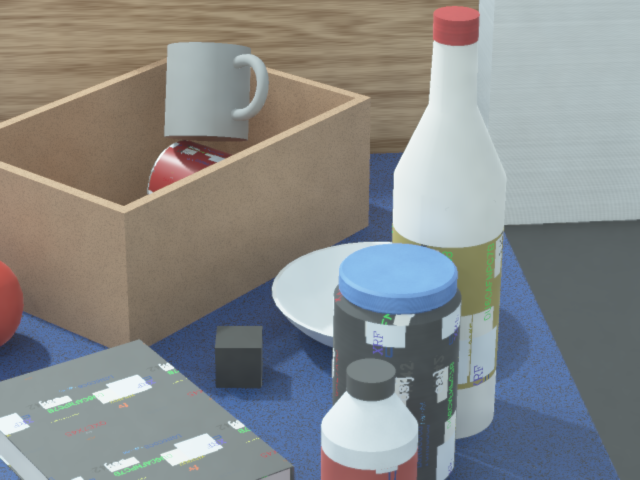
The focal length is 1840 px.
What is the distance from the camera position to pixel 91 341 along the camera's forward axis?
142.2 centimetres

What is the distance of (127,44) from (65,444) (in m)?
0.56

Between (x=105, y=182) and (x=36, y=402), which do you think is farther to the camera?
(x=105, y=182)

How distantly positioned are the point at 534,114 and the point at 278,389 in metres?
1.98

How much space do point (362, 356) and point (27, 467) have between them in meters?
0.24

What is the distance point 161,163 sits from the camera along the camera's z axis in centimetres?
156.4

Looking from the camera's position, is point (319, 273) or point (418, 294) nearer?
point (418, 294)

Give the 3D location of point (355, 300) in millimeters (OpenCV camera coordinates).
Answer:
(23, 39, 1178)

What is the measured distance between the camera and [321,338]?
1371mm

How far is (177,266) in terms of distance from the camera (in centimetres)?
141.6

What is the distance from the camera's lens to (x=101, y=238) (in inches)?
54.11

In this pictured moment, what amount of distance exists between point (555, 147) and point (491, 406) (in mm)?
2025

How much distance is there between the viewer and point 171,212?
1.39 meters

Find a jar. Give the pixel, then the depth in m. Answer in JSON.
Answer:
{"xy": [407, 333], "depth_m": 1.171}

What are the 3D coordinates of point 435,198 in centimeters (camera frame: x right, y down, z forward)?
(7.6, -2.7, 121.8)

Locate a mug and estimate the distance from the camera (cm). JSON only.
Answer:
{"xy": [212, 91], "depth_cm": 152.7}

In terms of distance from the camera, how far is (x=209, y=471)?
1.21 metres

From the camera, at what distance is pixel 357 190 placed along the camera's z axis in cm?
158.4
